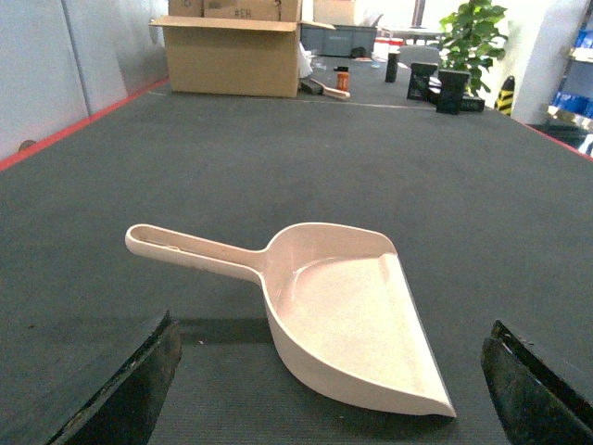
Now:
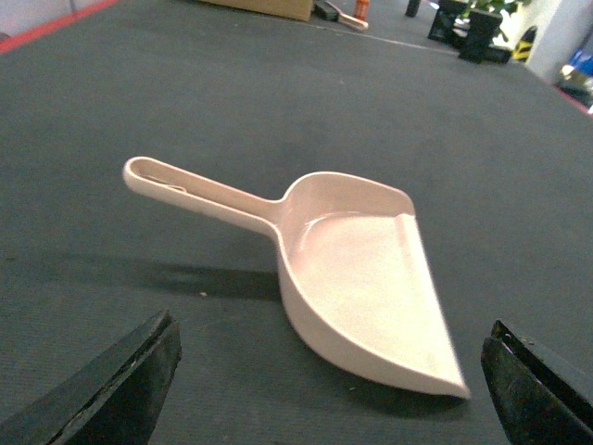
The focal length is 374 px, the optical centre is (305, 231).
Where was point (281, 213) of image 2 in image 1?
[266, 262]
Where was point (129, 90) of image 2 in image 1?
[135, 174]
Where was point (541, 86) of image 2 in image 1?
[517, 127]
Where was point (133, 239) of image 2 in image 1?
[138, 300]
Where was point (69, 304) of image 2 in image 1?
[80, 361]
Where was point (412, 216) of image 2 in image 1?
[394, 255]
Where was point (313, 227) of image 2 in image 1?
[301, 274]
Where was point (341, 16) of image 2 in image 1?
[325, 89]
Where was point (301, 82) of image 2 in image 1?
[290, 149]
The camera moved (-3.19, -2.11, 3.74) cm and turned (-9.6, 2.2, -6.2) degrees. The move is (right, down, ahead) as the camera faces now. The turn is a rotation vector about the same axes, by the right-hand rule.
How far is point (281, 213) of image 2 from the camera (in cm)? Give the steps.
Match in image 1: (266, 262)
Lens distortion: small
Corrected for the turn = (266, 262) rotated by (9.6, -2.2, 6.2) degrees = (252, 194)
Shift in x = 252 - 281 = -29 px
Pixels from centre = 252 - 305 = -53 px
Depth = (focal length * move right - pixels from centre * move ahead) / shift = (374 * (-3.19) - (-53) * 3.74) / (-29) = (-1193.06 - (-198.22)) / (-29) = -994.84 / (-29) = 34.3 cm
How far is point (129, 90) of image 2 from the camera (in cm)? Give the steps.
Match in image 1: (135, 174)
Lens distortion: small
Corrected for the turn = (135, 174) rotated by (9.6, -2.2, 6.2) degrees = (120, 85)
Shift in x = 120 - 129 = -9 px, too small to triangulate
Estimated depth: about 62.6 cm
